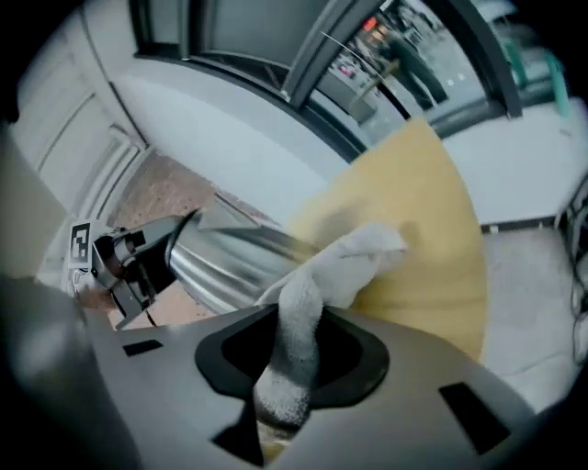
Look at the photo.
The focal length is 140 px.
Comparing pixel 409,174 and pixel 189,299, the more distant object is pixel 189,299.
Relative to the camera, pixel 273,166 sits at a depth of 75.0 cm.
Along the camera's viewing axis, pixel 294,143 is 66.3 cm out.
